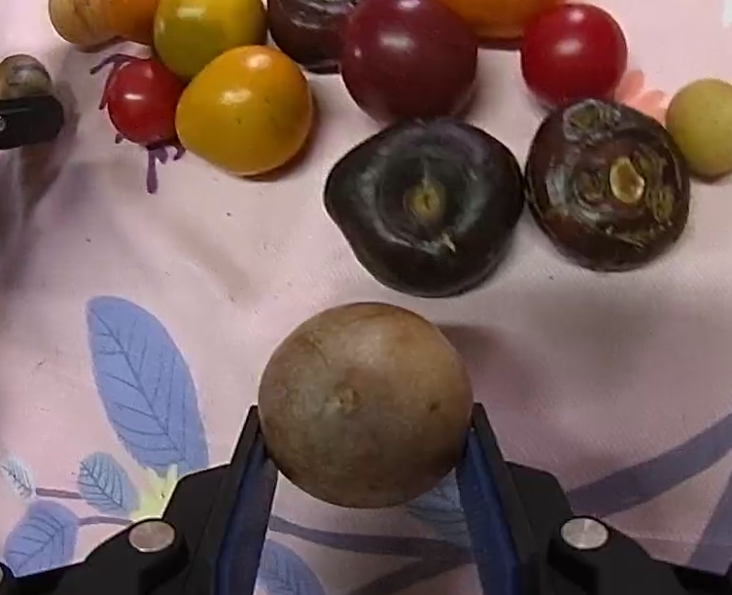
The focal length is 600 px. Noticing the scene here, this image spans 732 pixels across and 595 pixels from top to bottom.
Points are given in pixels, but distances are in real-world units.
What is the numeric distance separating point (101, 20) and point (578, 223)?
19.8 cm

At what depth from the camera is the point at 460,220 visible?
0.139m

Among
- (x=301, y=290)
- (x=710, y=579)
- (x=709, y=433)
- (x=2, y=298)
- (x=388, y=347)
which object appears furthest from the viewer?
(x=2, y=298)

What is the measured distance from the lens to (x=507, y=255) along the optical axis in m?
0.154

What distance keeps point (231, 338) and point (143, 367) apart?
1.30 inches

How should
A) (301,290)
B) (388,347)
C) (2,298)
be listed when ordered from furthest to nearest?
(2,298) > (301,290) > (388,347)

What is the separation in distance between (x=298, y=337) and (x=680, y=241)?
0.336 feet

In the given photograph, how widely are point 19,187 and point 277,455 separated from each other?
186mm

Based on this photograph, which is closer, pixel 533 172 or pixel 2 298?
pixel 533 172

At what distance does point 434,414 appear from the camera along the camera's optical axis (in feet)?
0.337

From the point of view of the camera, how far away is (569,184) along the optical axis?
13.2cm

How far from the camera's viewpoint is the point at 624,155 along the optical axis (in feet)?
0.426

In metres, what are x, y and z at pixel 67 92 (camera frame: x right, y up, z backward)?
(-0.130, 0.087, -0.226)

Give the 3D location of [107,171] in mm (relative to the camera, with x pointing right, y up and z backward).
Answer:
(-97, 46, -205)

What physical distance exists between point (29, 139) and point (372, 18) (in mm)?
138

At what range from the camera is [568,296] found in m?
0.147

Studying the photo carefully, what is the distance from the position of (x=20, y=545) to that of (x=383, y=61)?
19.2cm

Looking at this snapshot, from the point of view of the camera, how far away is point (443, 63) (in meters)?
0.145

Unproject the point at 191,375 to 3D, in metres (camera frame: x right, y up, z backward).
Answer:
(-0.052, -0.023, -0.172)

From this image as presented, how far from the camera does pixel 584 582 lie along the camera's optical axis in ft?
0.228

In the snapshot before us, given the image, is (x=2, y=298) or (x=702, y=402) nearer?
(x=702, y=402)

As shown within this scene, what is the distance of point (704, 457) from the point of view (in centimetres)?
12.6

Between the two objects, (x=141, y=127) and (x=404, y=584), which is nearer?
(x=404, y=584)
